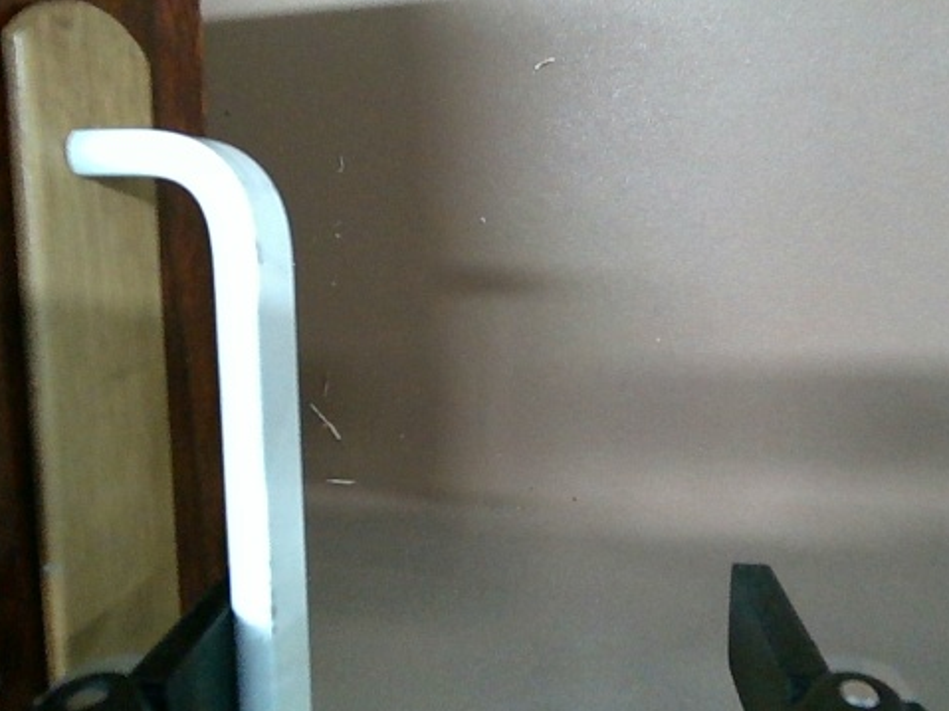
Q1. How far is it from the fingertips to the handle at [254, 401] (cm)?
A1. 7.5 centimetres.

